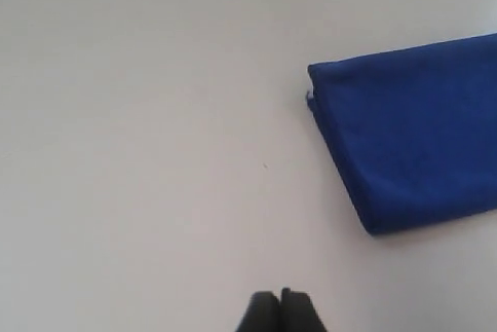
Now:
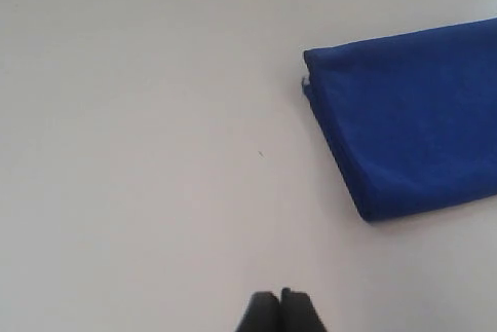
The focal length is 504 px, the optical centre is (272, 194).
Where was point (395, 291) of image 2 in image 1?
[397, 303]
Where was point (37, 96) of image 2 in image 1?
[47, 107]
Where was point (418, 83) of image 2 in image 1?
[421, 97]
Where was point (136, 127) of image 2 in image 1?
[142, 138]
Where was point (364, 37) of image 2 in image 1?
[368, 51]
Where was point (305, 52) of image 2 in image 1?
[309, 67]
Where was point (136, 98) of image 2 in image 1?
[143, 109]
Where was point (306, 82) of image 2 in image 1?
[310, 96]
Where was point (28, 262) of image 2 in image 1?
[35, 270]
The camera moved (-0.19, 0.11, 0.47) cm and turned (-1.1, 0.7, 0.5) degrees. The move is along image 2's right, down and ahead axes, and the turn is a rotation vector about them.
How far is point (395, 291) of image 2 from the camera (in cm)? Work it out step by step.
Match in image 1: (397, 303)
Lens distortion: small
Corrected for the turn = (397, 303) rotated by (1.1, -0.7, -0.5) degrees = (391, 292)
Disparity in x = 391 - 395 = -4 px, too small to triangulate
Depth: about 36.3 cm
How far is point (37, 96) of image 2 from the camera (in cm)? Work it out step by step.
Match in image 1: (47, 107)
Lens distortion: small
Corrected for the turn = (47, 107) rotated by (1.1, -0.7, -0.5) degrees = (38, 99)
Disparity in y = 99 - 96 = 3 px, too small to triangulate
Depth: about 43.7 cm
